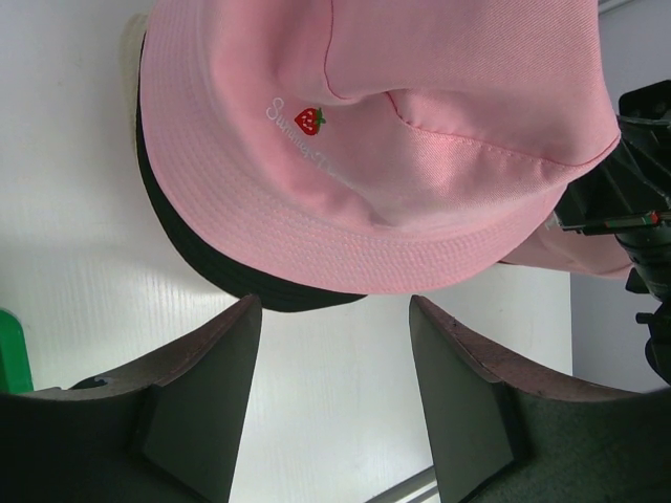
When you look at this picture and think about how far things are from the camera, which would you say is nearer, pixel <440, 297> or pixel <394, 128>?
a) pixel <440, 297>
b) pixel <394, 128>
b
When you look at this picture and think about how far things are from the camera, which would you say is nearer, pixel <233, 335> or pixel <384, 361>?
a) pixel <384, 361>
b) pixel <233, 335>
b
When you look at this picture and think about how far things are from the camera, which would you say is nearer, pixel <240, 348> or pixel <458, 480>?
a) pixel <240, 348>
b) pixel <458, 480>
b
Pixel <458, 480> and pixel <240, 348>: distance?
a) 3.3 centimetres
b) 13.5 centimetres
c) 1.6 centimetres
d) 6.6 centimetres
d
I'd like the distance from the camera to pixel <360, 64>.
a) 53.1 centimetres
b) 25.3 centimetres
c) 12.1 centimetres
c
